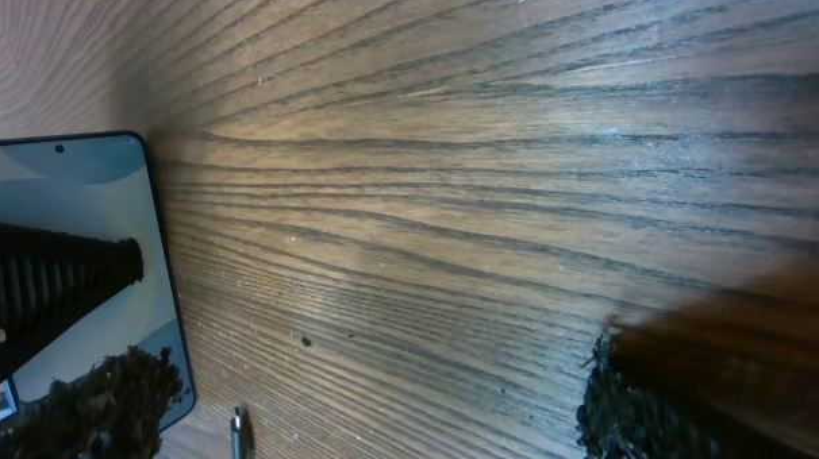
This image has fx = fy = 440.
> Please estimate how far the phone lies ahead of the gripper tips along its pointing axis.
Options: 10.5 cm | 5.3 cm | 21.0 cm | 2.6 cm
10.5 cm
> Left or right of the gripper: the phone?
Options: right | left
left
